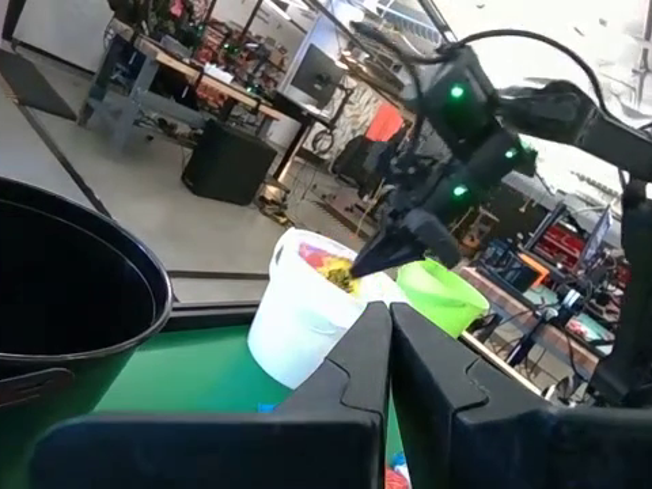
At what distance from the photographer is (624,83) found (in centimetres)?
366.9

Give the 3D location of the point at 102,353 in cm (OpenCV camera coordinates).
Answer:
(-8.7, 4.3, 17.6)

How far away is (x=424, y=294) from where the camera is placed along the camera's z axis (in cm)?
63.9

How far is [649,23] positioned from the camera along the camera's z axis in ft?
10.221

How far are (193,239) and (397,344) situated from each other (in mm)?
2900

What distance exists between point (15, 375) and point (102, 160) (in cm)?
342.4

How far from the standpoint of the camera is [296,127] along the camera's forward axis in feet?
15.034

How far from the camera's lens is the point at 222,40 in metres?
3.905

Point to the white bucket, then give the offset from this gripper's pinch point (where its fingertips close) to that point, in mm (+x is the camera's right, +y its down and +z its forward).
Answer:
(302, 319), offset (-37, 47, 285)

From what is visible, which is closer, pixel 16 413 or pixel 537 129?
pixel 16 413

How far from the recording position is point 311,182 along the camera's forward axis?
507.4 cm

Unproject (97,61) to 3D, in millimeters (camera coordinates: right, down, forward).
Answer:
(-2282, -1825, 4522)

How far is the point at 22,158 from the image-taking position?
2589mm

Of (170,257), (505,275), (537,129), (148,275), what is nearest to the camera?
(148,275)

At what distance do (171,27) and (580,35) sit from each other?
3.414 metres

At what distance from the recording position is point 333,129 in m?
4.933

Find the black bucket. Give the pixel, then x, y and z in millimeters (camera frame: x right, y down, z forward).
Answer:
[8,299], at (-188, 33, 271)

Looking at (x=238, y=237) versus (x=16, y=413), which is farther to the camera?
(x=238, y=237)

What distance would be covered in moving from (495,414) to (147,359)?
0.353 metres
